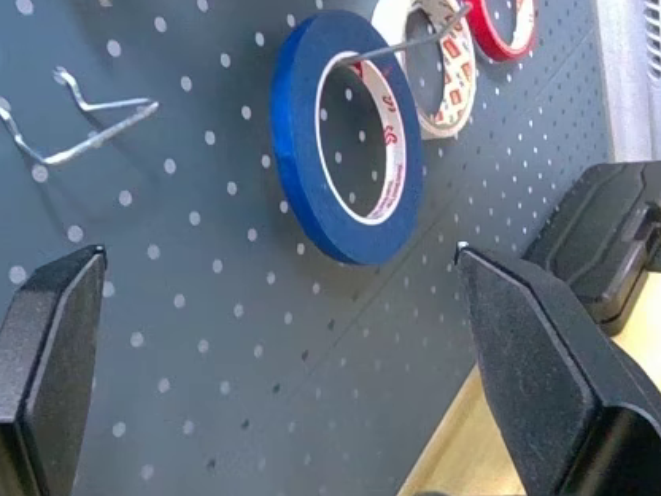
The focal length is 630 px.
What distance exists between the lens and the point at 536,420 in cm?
10.2

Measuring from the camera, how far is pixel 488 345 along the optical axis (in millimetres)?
120

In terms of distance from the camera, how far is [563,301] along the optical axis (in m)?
0.106

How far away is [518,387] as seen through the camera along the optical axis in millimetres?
108

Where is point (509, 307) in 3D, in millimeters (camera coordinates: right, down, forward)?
(31, 10, 113)

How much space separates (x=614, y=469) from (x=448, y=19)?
37.3 cm

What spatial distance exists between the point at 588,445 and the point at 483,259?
0.041 m

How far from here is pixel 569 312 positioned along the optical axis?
10.3cm

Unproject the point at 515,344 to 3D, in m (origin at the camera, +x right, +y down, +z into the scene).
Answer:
(0.031, 0.016, 0.110)

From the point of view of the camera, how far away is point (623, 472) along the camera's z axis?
8.9 cm

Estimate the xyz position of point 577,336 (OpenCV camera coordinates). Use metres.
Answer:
(0.037, 0.013, 0.098)

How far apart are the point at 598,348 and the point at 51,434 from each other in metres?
0.079

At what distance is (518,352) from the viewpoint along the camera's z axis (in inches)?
4.28

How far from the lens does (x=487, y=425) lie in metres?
0.447

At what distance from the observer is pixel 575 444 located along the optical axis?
91mm
